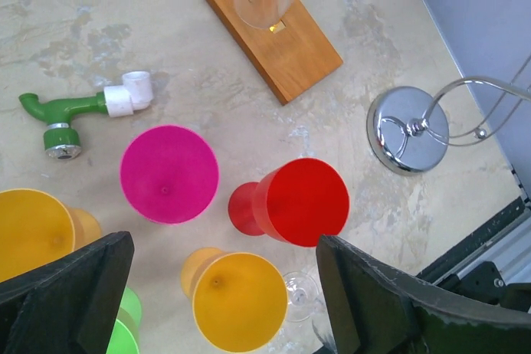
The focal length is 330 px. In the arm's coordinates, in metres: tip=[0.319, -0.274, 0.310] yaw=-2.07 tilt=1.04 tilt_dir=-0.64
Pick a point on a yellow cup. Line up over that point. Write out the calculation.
Yellow cup: at (20, 230)
Where the gripper would land: (179, 245)
Offset right in the image: about -0.153 m
Offset up in the image: about 0.011 m
Image right, in the arm's axes = (cos(yaw), sin(yaw)) = (cos(-2.07), sin(-2.07)) = (-0.479, -0.878)
Image up, in the arm's axes = (-sin(yaw), cos(yaw)) = (0.878, -0.479)
Move = offset right * image right + offset up * image up = -0.153 * (-0.479, -0.878) + 0.011 * (0.878, -0.479) = (0.083, 0.129) m
New position = tip + move = (0.319, -0.274) + (0.083, 0.129) = (0.402, -0.145) m
Distance to move = sqrt(0.083^2 + 0.129^2) = 0.153 m
Lined up before moving (within 0.02 m)? 0.153 >= 0.02, so no
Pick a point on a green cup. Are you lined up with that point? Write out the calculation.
Green cup: at (129, 339)
Where the gripper would land: (179, 245)
Offset right in the image: about -0.047 m
Offset up in the image: about -0.074 m
Image right, in the arm's axes = (cos(yaw), sin(yaw)) = (cos(-2.07), sin(-2.07)) = (-0.479, -0.878)
Image up, in the arm's axes = (-sin(yaw), cos(yaw)) = (0.878, -0.479)
Move = offset right * image right + offset up * image up = -0.047 * (-0.479, -0.878) + (-0.074) * (0.878, -0.479) = (-0.042, 0.077) m
New position = tip + move = (0.319, -0.274) + (-0.042, 0.077) = (0.277, -0.197) m
Distance to move = sqrt((-0.042)^2 + 0.077^2) = 0.088 m
Lined up (within 0.02 m)? 0.088 >= 0.02, so no
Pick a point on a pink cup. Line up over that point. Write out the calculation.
Pink cup: at (169, 175)
Where the gripper would land: (179, 245)
Offset right in the image: about -0.019 m
Offset up in the image: about 0.075 m
Image right, in the arm's axes = (cos(yaw), sin(yaw)) = (cos(-2.07), sin(-2.07)) = (-0.479, -0.878)
Image up, in the arm's axes = (-sin(yaw), cos(yaw)) = (0.878, -0.479)
Move = offset right * image right + offset up * image up = -0.019 * (-0.479, -0.878) + 0.075 * (0.878, -0.479) = (0.075, -0.019) m
New position = tip + move = (0.319, -0.274) + (0.075, -0.019) = (0.394, -0.293) m
Distance to move = sqrt(0.075^2 + (-0.019)^2) = 0.077 m
Lined up before moving (within 0.02 m)? 0.077 >= 0.02, so no
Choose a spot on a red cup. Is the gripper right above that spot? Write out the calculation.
Red cup: at (291, 207)
Where the gripper would land: (179, 245)
Offset right in the image: about 0.117 m
Offset up in the image: about 0.042 m
Image right, in the arm's axes = (cos(yaw), sin(yaw)) = (cos(-2.07), sin(-2.07)) = (-0.479, -0.878)
Image up, in the arm's axes = (-sin(yaw), cos(yaw)) = (0.878, -0.479)
Move = offset right * image right + offset up * image up = 0.117 * (-0.479, -0.878) + 0.042 * (0.878, -0.479) = (-0.019, -0.123) m
New position = tip + move = (0.319, -0.274) + (-0.019, -0.123) = (0.300, -0.397) m
Distance to move = sqrt((-0.019)^2 + (-0.123)^2) = 0.124 m
Lined up (within 0.02 m)? 0.124 >= 0.02, so no
